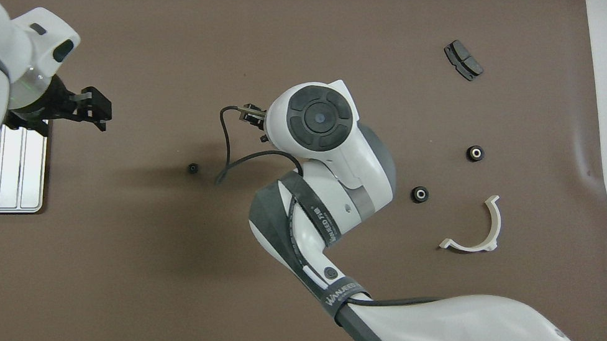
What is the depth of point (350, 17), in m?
0.93
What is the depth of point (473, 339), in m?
0.35
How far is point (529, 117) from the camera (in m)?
0.89
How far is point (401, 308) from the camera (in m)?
0.40
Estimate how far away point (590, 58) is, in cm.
91.5
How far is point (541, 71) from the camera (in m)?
0.90
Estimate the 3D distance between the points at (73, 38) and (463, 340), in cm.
51.7
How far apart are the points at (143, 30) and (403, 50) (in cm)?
56.3
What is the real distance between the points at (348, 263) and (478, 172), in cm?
33.2
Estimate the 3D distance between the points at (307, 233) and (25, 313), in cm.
64.2
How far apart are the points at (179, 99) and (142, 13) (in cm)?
21.0
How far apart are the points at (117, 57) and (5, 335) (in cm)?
58.9
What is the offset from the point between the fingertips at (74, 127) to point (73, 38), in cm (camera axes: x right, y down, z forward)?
6.4, -9.8, -16.5
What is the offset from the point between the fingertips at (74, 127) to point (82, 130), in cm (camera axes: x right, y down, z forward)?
-6.3, -0.6, 20.0
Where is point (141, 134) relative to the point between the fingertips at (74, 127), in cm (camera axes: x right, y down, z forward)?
5.9, 0.1, 20.2
